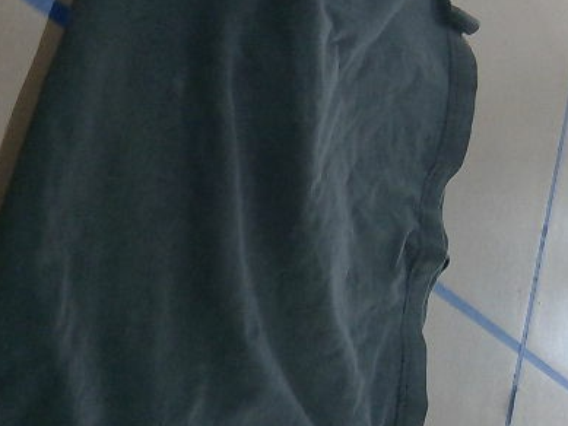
[request] how much farther is the spot at column 267, row 253 compared to the spot at column 82, row 323
(in cm) Just the number.
[reply] 10.3
[request] How far would I have to move to get from the spot at column 196, row 266 to the spot at column 533, row 188 in a straight line? (in cm) Just the number.
[reply] 47.3
[request] From the camera's point of view, how much farther is the spot at column 533, row 188 than the spot at column 196, row 266? (in cm) Just the number.
[reply] 36.6
